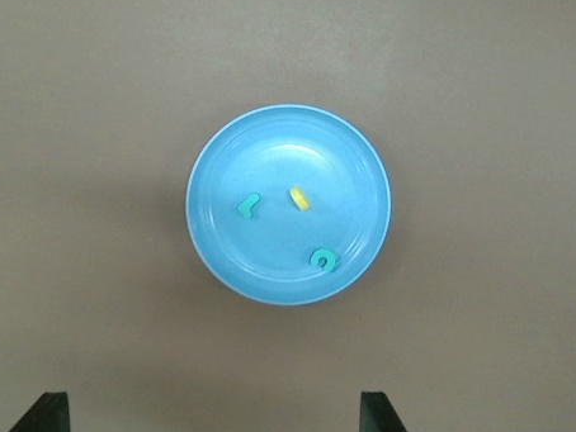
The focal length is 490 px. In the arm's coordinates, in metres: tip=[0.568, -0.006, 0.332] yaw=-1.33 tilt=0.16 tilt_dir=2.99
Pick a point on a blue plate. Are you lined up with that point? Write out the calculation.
Blue plate: at (282, 252)
Going straight down, the gripper lands at: (257, 201)
Gap right in the picture ≈ 0.025 m
Gap up in the picture ≈ -0.054 m
Picture right, in the arm's axes = (cos(yaw), sin(yaw)) = (cos(-1.33), sin(-1.33)) = (0.238, -0.971)
Picture up, in the arm's axes = (-sin(yaw), cos(yaw)) = (0.971, 0.238)
Move = gap right × picture right + gap up × picture up = 0.025 × (0.238, -0.971) + (-0.054) × (0.971, 0.238) = (-0.046, -0.037) m
Goal = tip + move = (0.568, -0.006) + (-0.046, -0.037) = (0.522, -0.043) m
Distance to move = √((-0.046)² + (-0.037)²) = 0.059 m
Lined up (within 0.02 m)? 0.059 ≥ 0.02, so no
